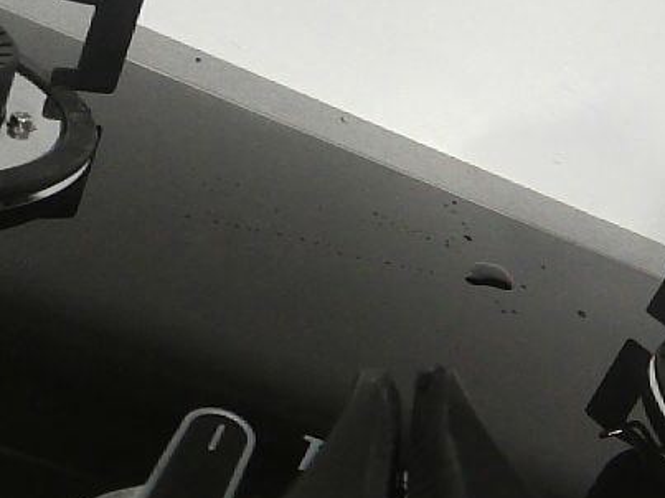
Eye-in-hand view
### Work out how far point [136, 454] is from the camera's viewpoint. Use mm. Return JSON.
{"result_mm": 221}

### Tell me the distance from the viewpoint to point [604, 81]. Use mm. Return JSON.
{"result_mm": 545}

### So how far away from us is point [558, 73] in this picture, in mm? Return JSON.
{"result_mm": 545}

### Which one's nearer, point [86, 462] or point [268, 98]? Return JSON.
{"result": "point [86, 462]"}

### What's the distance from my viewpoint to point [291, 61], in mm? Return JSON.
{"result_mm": 557}

